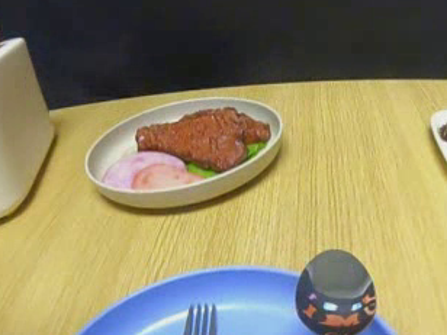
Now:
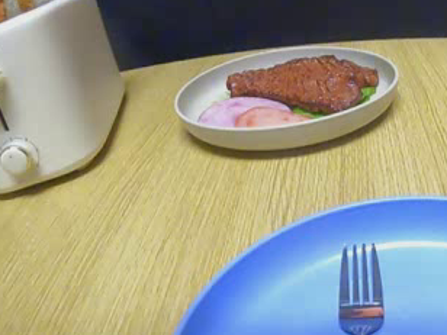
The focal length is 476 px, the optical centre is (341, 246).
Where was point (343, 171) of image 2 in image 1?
[215, 230]
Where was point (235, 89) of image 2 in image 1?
[142, 142]
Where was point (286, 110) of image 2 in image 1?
[180, 167]
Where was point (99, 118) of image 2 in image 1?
[24, 168]
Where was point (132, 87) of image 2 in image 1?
[62, 129]
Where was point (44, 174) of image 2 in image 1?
out of view
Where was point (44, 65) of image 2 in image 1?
out of view
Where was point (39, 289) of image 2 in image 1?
out of view
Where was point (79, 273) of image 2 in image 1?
out of view
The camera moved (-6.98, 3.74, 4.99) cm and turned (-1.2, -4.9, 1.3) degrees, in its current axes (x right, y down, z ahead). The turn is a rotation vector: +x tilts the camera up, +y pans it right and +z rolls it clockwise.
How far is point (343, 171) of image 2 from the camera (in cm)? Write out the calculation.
Match in image 1: (215, 230)
Lens distortion: too large to triangulate
Depth ≈ 32.7 cm
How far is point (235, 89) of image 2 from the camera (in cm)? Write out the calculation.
Match in image 1: (142, 142)
Lens distortion: too large to triangulate
Depth ≈ 41.5 cm
